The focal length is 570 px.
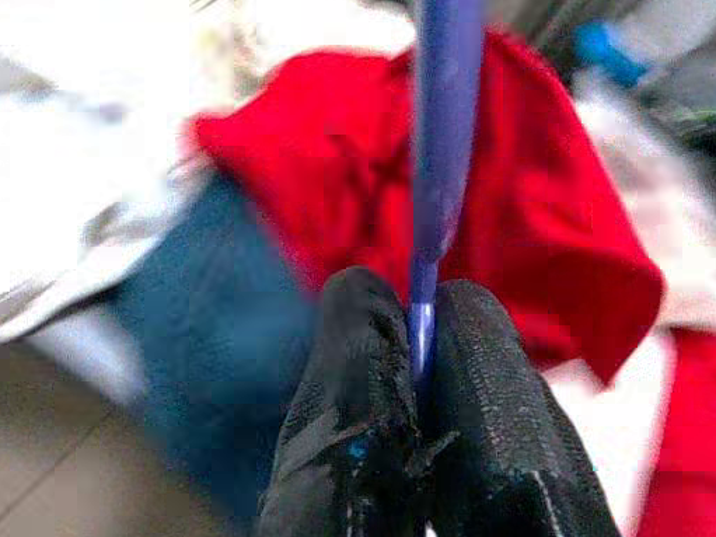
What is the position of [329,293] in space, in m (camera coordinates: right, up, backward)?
(-0.004, -0.004, -0.082)

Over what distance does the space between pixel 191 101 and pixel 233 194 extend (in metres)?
0.052

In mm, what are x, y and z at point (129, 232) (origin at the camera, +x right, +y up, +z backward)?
(-98, 16, -244)

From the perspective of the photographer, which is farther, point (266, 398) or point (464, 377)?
point (266, 398)

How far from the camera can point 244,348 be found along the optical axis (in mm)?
212

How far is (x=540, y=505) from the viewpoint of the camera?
0.055 metres

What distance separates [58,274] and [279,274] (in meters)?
0.099

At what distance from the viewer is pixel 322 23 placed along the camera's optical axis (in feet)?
1.412

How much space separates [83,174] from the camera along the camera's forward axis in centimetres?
23.9

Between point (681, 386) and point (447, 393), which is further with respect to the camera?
point (681, 386)

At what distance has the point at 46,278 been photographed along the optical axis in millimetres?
241

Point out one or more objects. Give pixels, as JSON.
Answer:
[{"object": "thin purple hanger", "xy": [446, 103]}]

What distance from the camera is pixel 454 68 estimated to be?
0.223 feet

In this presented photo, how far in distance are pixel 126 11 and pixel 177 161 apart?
0.094 meters

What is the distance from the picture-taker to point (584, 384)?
290 millimetres

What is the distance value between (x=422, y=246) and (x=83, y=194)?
0.201 metres

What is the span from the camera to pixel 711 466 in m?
0.295

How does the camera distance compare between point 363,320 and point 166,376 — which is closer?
point 363,320
